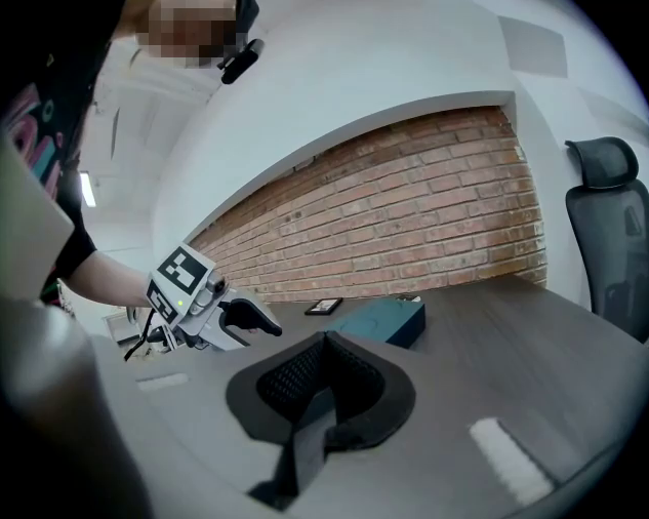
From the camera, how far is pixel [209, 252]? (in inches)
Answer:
I'd say 49.6 inches.
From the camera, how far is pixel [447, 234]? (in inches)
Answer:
I'd say 18.4 inches.
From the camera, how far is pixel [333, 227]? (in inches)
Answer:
I'd say 26.3 inches.
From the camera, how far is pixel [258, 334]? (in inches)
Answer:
I'd say 20.5 inches.
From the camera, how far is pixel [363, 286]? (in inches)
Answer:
I'd say 25.2 inches.
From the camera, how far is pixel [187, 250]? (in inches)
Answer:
I'd say 6.9 inches.
